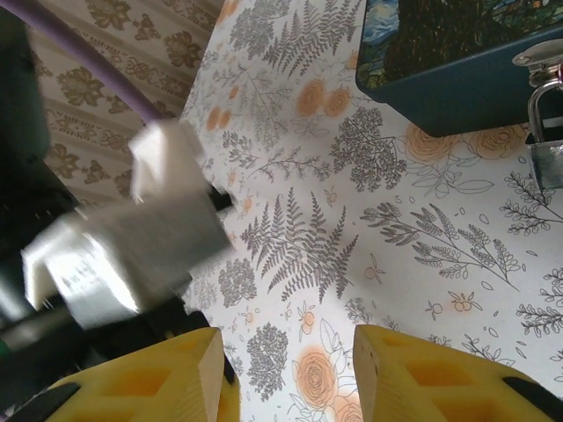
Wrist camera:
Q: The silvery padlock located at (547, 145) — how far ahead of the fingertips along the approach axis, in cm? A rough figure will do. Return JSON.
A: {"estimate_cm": 8}
